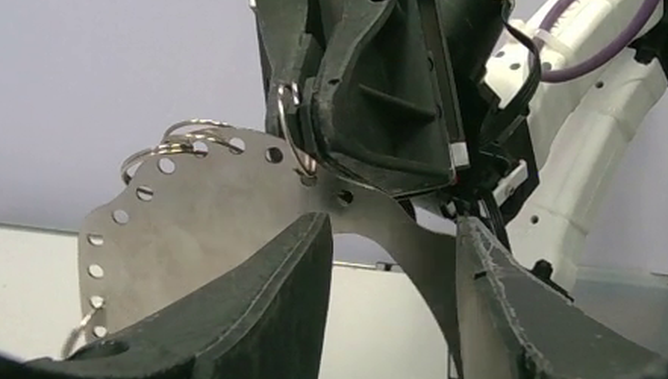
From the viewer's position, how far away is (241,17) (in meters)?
0.773

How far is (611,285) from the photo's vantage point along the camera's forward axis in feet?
2.505

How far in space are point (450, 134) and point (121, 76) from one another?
0.673m

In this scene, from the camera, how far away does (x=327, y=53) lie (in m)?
0.189

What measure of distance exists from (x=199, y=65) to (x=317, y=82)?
2.171 feet

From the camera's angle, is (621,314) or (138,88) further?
(138,88)

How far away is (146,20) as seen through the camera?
2.613 ft

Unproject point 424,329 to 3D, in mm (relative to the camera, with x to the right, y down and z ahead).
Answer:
(95, 143, 676)

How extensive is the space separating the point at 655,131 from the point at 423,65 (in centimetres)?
60.8

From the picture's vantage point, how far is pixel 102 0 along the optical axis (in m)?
0.798

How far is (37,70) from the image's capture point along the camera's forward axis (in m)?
0.847

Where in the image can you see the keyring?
[179, 146]

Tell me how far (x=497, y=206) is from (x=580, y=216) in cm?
15.8

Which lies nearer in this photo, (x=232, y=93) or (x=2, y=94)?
(x=232, y=93)

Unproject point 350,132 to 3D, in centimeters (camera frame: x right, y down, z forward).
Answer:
(0.5, -1.5, 17.2)

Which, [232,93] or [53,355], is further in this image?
[232,93]

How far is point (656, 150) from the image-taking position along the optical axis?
73.5 cm

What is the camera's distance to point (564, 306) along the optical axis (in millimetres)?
90
